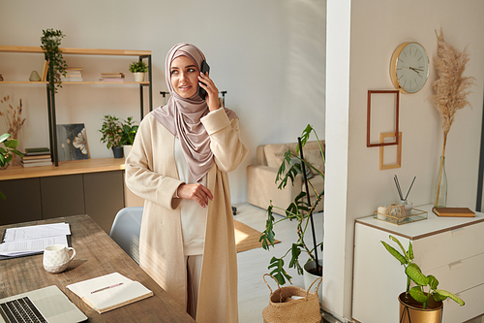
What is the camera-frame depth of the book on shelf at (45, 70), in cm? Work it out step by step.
Edge pixels: (46, 60), (43, 81)
Actual size across the view ~ 20.6 cm
Size in the image = sqrt((46 - 43)**2 + (81 - 60)**2) = 21 px
Focal length ~ 380 px
Depth = focal length * actual size / size in the image = 380 * 20.6 / 21 = 372.8 cm
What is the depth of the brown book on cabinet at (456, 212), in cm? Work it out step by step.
Edge pixels: (432, 211), (474, 212)
Actual size across the view ~ 25.6 cm
Size in the image = sqrt((474 - 432)**2 + (212 - 211)**2) = 42 px
Depth = focal length * actual size / size in the image = 380 * 25.6 / 42 = 231.6 cm
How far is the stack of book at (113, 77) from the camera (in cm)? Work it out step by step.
Edge pixels: (99, 78), (124, 78)
Actual size across the view ~ 26.6 cm
Size in the image = 124 - 99 = 25 px
Depth = focal length * actual size / size in the image = 380 * 26.6 / 25 = 404.3 cm
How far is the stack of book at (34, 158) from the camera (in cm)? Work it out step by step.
Edge pixels: (20, 160), (51, 158)
Actual size across the view ~ 30.8 cm
Size in the image = sqrt((51 - 20)**2 + (160 - 158)**2) = 31 px
Depth = focal length * actual size / size in the image = 380 * 30.8 / 31 = 377.5 cm
